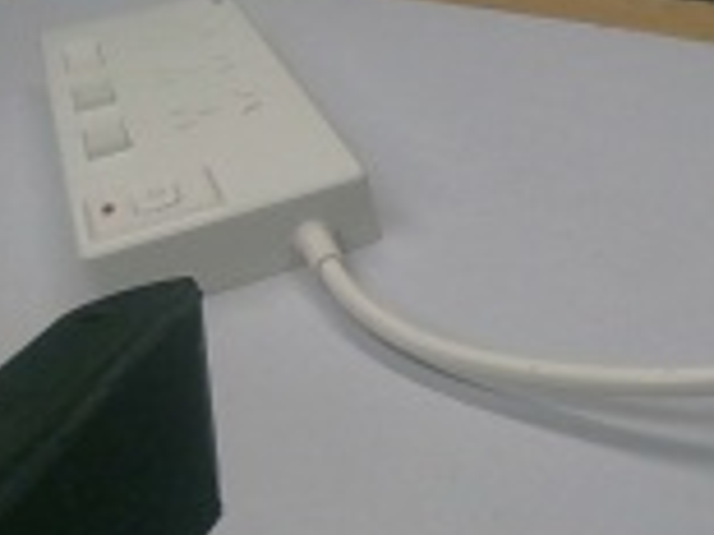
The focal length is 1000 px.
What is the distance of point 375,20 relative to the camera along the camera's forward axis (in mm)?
487

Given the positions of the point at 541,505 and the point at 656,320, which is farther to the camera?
the point at 656,320

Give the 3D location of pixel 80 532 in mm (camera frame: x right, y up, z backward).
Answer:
(-19, -19, -74)

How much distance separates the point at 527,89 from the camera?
39.4 cm

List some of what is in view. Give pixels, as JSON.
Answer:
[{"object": "cable", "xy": [688, 371]}]

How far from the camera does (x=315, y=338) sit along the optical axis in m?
0.278

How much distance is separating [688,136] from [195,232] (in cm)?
17.1

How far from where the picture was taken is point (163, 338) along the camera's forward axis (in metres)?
0.088

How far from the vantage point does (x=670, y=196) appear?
0.308m

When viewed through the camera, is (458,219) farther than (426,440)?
Yes

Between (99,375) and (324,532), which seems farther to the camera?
(324,532)

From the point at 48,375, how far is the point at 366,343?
0.194 meters

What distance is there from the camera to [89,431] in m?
0.076

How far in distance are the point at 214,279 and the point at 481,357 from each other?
96 mm

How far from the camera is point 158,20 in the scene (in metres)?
0.457

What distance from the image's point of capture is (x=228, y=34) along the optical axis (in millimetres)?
428

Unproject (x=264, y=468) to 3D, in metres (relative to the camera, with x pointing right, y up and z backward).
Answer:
(-0.020, -0.047, -0.238)

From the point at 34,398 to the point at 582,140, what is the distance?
29.6 centimetres
